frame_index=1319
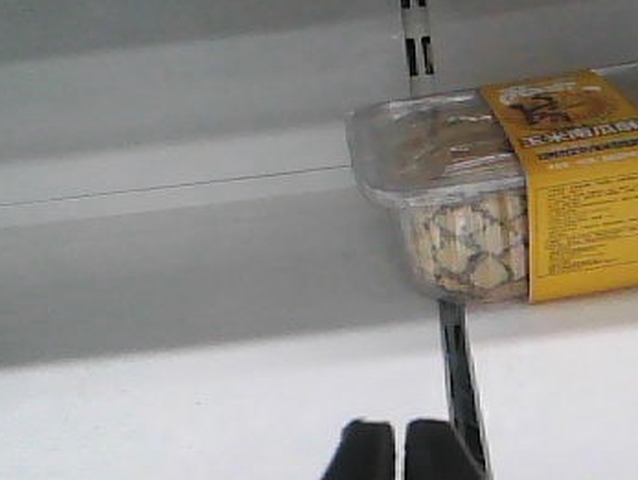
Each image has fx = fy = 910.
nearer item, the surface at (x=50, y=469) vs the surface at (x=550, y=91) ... the surface at (x=50, y=469)
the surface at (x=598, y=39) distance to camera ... 675 millimetres
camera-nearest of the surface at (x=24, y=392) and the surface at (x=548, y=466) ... the surface at (x=548, y=466)
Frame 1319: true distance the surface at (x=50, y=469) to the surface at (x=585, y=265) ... 306 millimetres
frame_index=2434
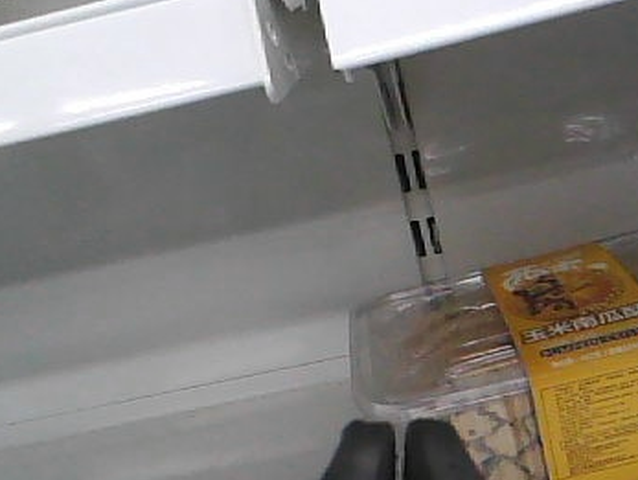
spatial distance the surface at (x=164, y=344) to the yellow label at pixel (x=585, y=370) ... 369 millimetres
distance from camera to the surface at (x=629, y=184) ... 639 millimetres
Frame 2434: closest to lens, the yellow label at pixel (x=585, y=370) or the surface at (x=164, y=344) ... the yellow label at pixel (x=585, y=370)
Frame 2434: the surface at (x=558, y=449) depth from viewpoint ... 464 millimetres
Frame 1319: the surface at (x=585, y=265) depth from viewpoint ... 518 millimetres
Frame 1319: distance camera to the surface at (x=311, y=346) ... 507 millimetres
